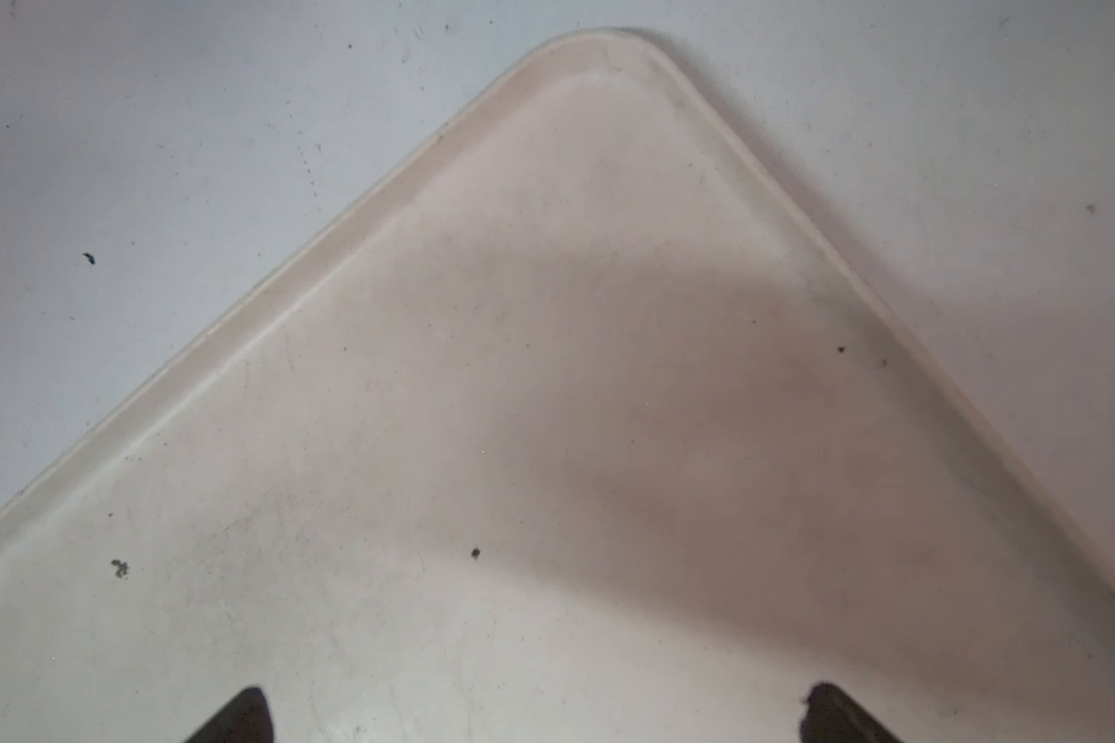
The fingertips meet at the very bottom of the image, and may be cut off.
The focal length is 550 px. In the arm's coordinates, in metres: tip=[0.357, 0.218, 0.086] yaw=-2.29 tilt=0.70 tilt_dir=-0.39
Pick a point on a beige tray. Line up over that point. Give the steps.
Beige tray: at (557, 479)
Spot straight below the gripper: (585, 632)
Error right in the picture ≈ -0.007 m
Error up in the picture ≈ 0.042 m
Picture right, in the arm's axes = (cos(yaw), sin(yaw)) = (cos(-2.29), sin(-2.29)) = (-0.659, -0.752)
Picture up, in the arm's axes = (-sin(yaw), cos(yaw)) = (0.752, -0.659)
Move = error right * picture right + error up * picture up = -0.007 * (-0.659, -0.752) + 0.042 * (0.752, -0.659) = (0.036, -0.022) m
Target = tip + move = (0.357, 0.218) + (0.036, -0.022) = (0.393, 0.196) m
Length of the move = sqrt(0.036^2 + (-0.022)^2) = 0.042 m
Lined up before the move (within 0.02 m)? 0.042 >= 0.02, so no
